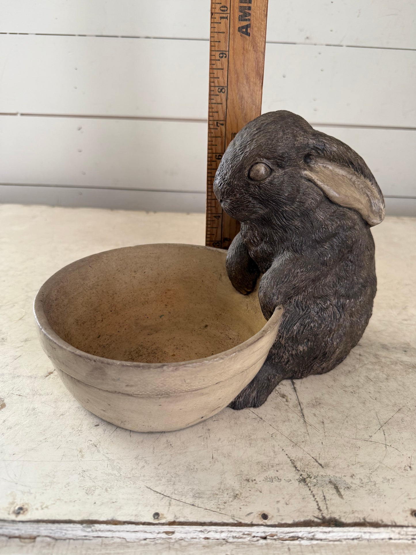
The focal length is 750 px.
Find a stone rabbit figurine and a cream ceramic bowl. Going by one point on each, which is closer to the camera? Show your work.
Stone rabbit figurine: at (300, 241), depth ≈ 46.4 cm
Cream ceramic bowl: at (152, 334), depth ≈ 55.6 cm
Compare the depths: 46.4 < 55.6
Closer to the camera: stone rabbit figurine
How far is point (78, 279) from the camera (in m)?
0.510
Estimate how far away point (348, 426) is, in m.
0.473
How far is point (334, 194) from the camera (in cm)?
45.1
